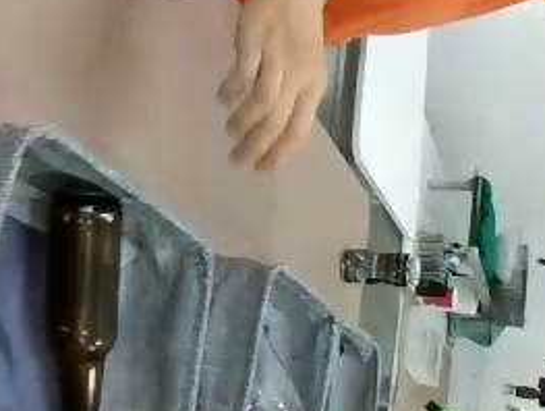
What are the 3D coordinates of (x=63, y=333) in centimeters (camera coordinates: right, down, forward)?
(-15.7, 9.3, 54.2)

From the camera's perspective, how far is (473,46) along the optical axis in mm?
2677

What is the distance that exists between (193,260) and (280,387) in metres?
0.31

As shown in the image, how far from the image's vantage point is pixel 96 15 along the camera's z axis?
0.63m

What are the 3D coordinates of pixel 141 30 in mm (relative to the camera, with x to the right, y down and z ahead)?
(-121, -168, 693)

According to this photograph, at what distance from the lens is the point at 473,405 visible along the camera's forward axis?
3502 mm

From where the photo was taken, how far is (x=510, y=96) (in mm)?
2883

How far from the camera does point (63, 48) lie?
583 millimetres

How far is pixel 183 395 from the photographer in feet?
2.01

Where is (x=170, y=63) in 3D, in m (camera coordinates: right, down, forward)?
(-0.101, -0.144, 0.746)

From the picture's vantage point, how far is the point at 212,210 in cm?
83.3

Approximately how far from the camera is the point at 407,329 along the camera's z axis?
7.359 ft

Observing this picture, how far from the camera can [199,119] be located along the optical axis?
808 mm

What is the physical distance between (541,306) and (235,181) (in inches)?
118.31

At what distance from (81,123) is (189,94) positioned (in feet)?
0.66

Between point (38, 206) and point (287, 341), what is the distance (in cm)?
48.0
